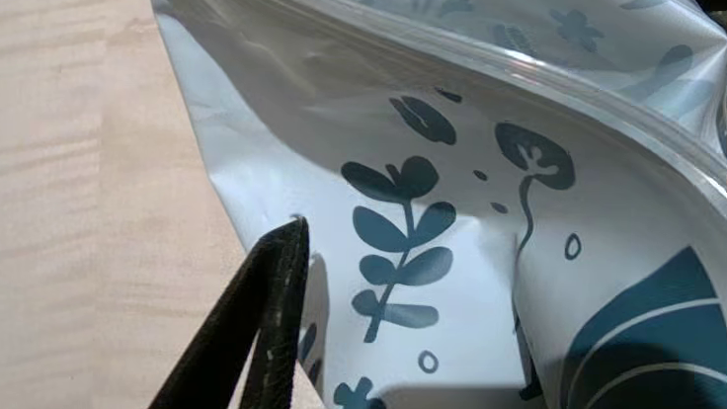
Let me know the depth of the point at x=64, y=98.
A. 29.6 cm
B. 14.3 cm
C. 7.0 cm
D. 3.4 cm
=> A
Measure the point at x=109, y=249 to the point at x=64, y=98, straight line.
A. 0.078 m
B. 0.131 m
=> A
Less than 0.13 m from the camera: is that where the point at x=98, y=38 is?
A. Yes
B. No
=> B
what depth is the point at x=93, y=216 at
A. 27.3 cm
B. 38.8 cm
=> A
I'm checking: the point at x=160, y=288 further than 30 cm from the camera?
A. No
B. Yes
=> A
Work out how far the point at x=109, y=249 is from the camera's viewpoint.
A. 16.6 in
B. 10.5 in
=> B
